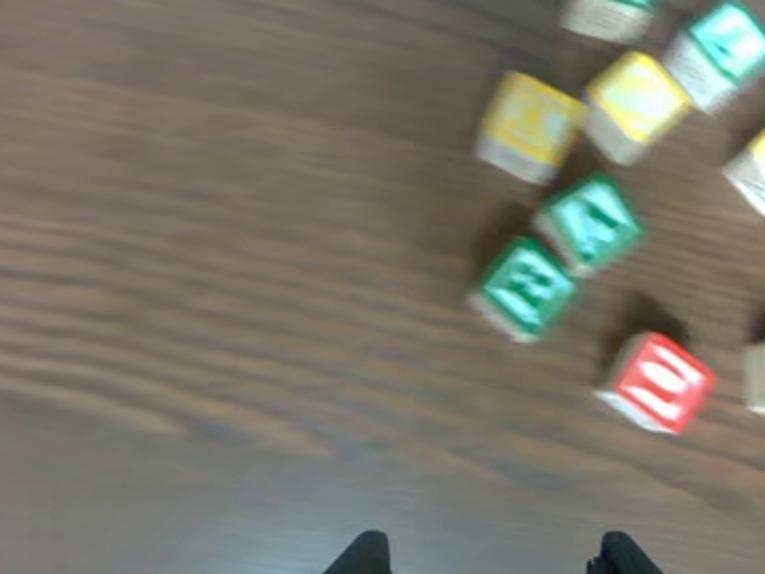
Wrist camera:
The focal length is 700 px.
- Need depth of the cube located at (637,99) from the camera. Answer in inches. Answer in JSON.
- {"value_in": 11.4}
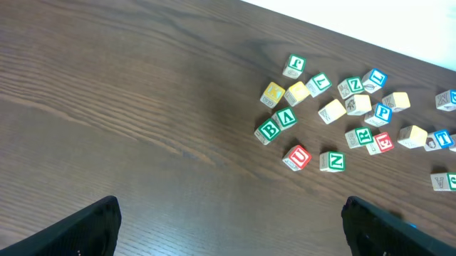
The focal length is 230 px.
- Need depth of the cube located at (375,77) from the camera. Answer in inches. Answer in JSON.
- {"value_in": 17.3}
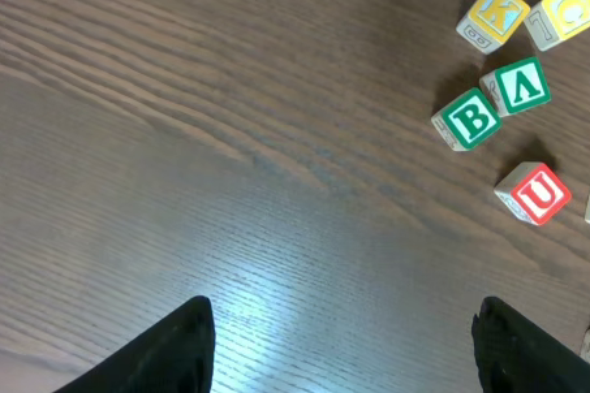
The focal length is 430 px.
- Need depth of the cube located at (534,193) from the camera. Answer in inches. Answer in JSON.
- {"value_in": 10.6}
